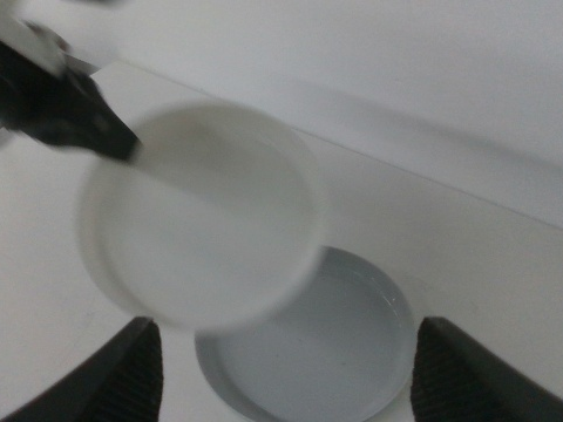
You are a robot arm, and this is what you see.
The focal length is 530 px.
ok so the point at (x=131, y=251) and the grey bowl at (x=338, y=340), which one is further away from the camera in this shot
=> the grey bowl at (x=338, y=340)
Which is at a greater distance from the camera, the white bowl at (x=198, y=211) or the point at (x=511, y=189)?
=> the point at (x=511, y=189)
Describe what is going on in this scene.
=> A blurry white round dish is held up by a dark gripper-like object at the upper left. Below it, a grey round dish rests on a pale surface. Two dark gripper fingers show at the bottom corners of the view.
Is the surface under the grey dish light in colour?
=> Yes, the surface is light in colour.
